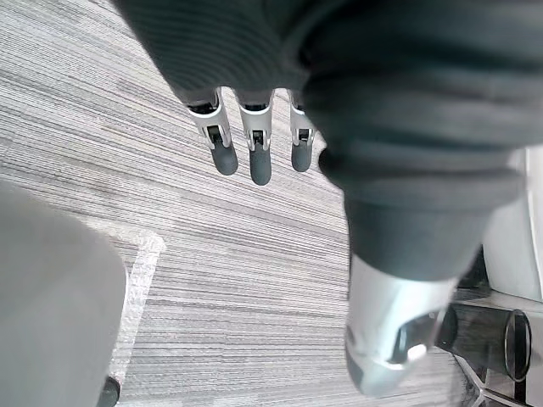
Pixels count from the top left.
How far away does the spot at (524, 309) sit from the point where this was shot? Round it.

The depth is 0.80 m.

Tell me how far into the scene the spot at (484, 346) sits, measured from the camera. Round it.

Somewhere near 0.84 m.

Estimate the distance from the camera to the spot at (248, 36). Round it.

0.06 m or so.

Need depth of the spot at (69, 26) from the camera. Round it.

Its depth is about 0.46 m.

